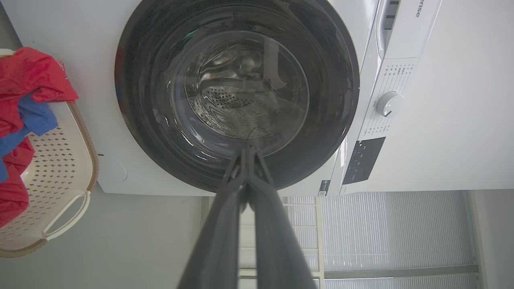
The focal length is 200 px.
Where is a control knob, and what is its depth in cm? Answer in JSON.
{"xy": [388, 103], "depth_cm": 42.9}
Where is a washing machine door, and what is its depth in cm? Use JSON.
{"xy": [141, 100], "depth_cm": 39.9}
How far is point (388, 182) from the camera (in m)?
0.609
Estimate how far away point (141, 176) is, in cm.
56.9
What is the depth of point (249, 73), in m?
0.446
